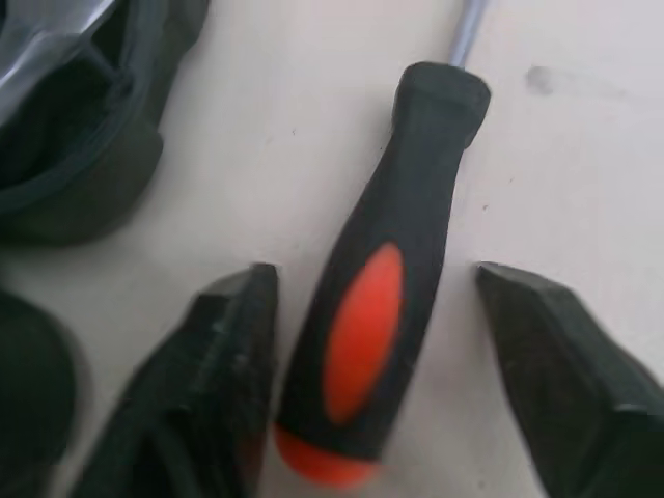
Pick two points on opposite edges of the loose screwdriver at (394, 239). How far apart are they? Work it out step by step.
True size: about 2.2 cm
Edge pixels: (347, 222), (443, 257)
Apparent size = sqrt((443 - 347)^2 + (257 - 222)^2) = 102 px
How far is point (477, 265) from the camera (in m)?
0.100
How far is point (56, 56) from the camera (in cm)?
7.9
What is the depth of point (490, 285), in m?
0.093
